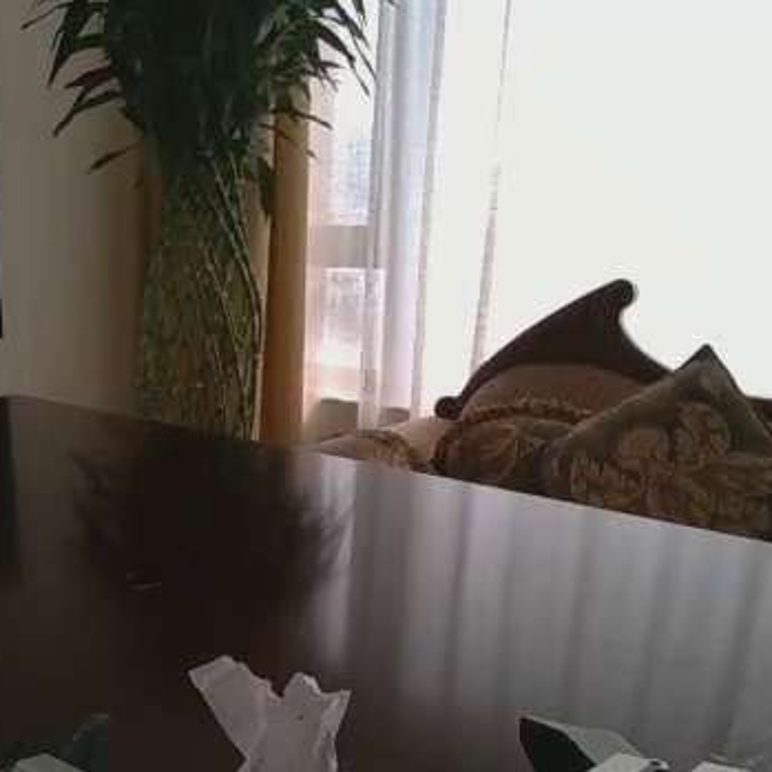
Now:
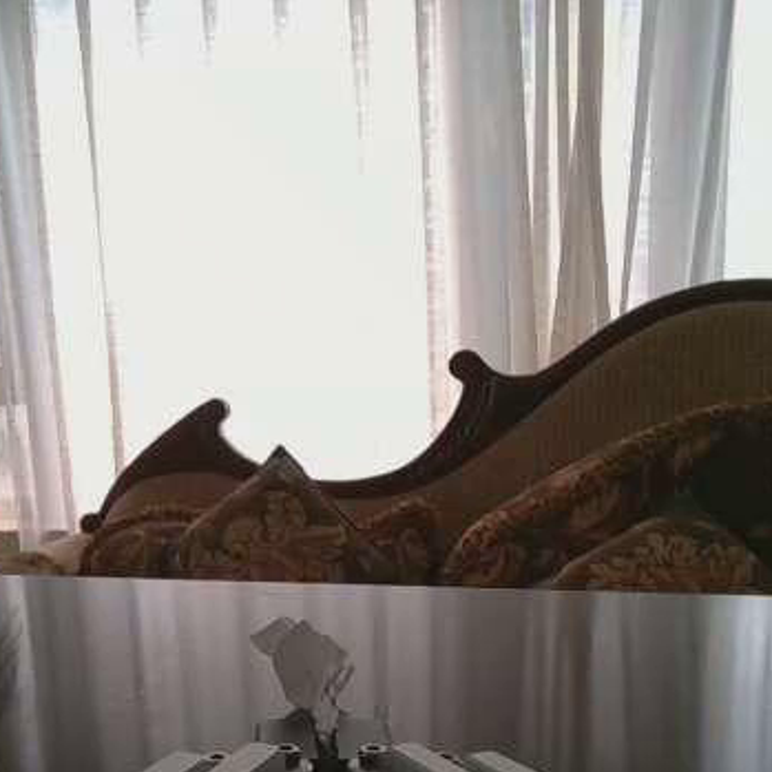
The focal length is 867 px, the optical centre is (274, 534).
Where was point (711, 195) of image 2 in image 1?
out of view
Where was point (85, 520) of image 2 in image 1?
[441, 403]
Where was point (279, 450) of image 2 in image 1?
[704, 350]
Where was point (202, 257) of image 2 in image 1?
[623, 107]
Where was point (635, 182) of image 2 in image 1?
out of view
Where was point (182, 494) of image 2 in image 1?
[566, 390]
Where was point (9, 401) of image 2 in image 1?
[371, 263]
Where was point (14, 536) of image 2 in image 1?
[353, 408]
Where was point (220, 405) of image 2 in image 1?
[626, 289]
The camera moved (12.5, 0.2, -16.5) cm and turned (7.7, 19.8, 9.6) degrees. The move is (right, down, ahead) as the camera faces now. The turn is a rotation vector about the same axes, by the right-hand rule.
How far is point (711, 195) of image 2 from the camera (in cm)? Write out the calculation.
Same point in image 1: out of view, so can't triangulate
Depth by eye: about 208.5 cm
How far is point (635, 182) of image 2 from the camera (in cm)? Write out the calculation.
Same point in image 1: out of view, so can't triangulate
Depth by eye: about 211.8 cm
